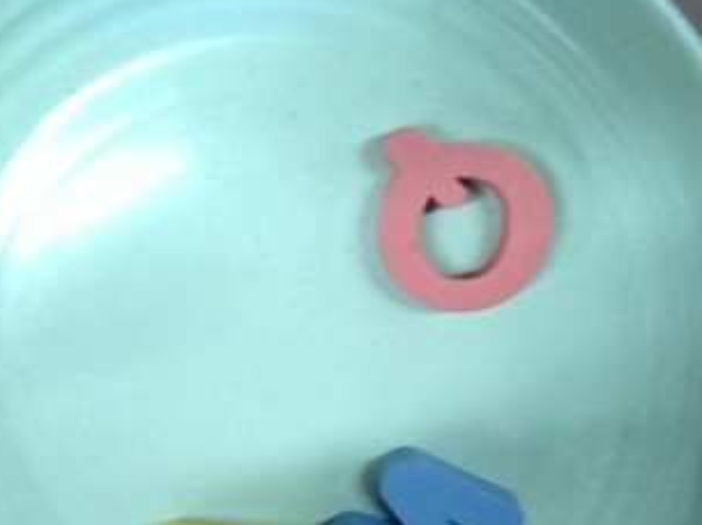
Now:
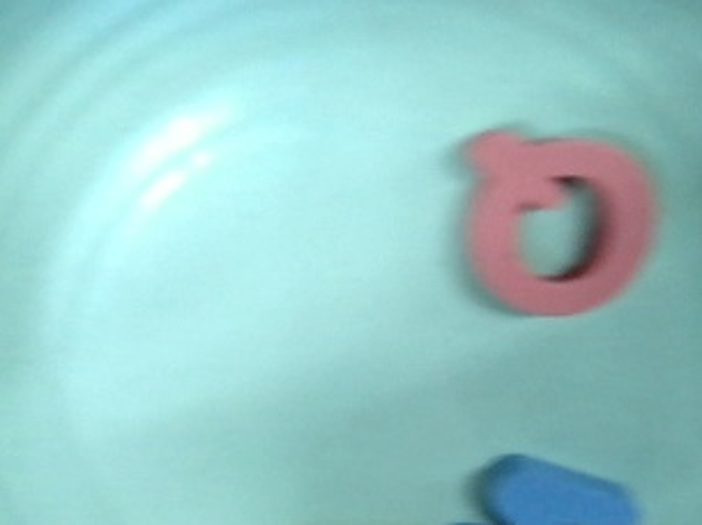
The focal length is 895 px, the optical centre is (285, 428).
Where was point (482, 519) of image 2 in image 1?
[374, 510]
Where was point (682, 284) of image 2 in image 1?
[577, 297]
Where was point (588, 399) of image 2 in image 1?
[482, 401]
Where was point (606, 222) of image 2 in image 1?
[507, 225]
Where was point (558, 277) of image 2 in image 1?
[459, 275]
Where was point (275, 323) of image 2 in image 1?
[187, 295]
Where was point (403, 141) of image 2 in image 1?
[321, 131]
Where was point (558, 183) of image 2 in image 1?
[463, 184]
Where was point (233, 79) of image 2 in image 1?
[164, 55]
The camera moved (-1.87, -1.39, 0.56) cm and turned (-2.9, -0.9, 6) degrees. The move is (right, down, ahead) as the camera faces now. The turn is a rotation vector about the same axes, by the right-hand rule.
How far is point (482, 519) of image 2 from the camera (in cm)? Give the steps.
Match in image 1: (374, 510)
Lens distortion: small
With the camera's turn undone = (374, 510) rotated by (2.9, 0.9, -6) degrees = (394, 454)
Disparity in x = 394 - 482 = -88 px
Pixels from centre = 394 - 285 = 109 px
Depth = (focal length * move right - pixels from centre * move ahead) / disparity = (895 * (-1.87) - 109 * 0.56) / (-88) = (-1673.65 - 61.04) / (-88) = -1734.69 / (-88) = 19.7 cm
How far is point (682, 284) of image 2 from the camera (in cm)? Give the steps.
Match in image 1: (577, 297)
Lens distortion: small
With the camera's turn undone = (577, 297) rotated by (2.9, 0.9, -6) degrees = (578, 218)
Disparity in x = 578 - 682 = -104 px
Pixels from centre = 578 - 285 = 293 px
Depth = (focal length * move right - pixels from centre * move ahead) / disparity = (895 * (-1.87) - 293 * 0.56) / (-104) = (-1673.65 - 164.08) / (-104) = -1837.73 / (-104) = 17.7 cm
